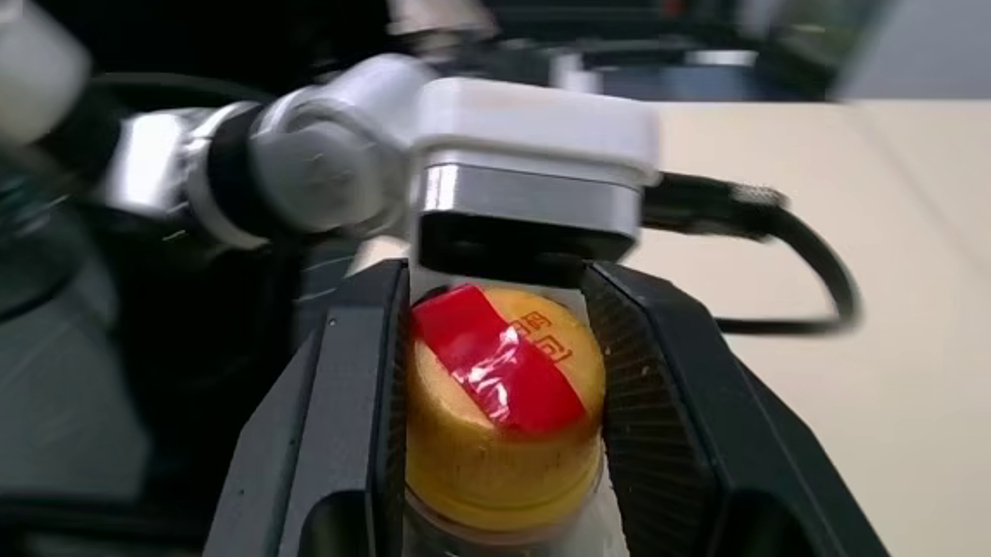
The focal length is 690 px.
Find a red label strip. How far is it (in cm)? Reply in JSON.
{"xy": [509, 376], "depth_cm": 8.7}
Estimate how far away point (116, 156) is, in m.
0.30
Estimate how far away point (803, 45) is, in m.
0.86
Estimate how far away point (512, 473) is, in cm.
8.5
